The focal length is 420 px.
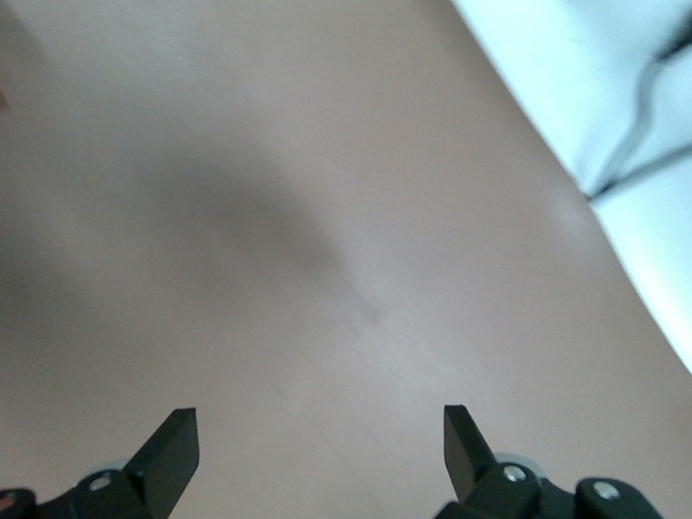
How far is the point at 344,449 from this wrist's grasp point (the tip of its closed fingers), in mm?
213

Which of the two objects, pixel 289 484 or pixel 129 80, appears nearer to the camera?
pixel 129 80

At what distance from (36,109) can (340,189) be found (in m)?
0.245

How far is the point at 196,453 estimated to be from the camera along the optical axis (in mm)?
148

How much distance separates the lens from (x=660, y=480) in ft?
1.239

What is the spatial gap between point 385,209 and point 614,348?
24.0 cm

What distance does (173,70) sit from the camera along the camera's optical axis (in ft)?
1.083

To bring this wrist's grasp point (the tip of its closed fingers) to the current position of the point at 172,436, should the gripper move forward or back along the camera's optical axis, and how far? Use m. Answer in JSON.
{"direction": "back", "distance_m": 0.036}

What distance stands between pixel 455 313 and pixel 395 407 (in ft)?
0.312

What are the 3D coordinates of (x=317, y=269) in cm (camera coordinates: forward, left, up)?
(34.5, 2.6, -0.7)

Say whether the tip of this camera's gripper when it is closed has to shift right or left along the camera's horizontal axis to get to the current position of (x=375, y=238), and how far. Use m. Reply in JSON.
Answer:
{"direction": "right", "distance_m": 0.033}

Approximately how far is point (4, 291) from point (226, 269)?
172mm

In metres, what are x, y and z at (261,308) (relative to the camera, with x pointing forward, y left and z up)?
(0.342, 0.072, -0.039)

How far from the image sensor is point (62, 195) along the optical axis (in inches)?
12.85

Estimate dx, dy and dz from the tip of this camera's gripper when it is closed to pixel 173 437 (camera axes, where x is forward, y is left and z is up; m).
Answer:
(-0.036, 0.043, 0.005)

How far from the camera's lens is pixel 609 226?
0.357 m

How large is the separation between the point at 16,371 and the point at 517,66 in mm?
473

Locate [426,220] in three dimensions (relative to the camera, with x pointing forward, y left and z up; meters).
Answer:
(0.351, -0.065, 0.035)

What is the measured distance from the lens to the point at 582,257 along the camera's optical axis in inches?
14.30

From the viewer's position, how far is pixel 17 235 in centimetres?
32.4

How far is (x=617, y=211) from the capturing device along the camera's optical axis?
0.351m

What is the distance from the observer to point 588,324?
36.6cm

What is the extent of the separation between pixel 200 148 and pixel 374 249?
16.2 centimetres
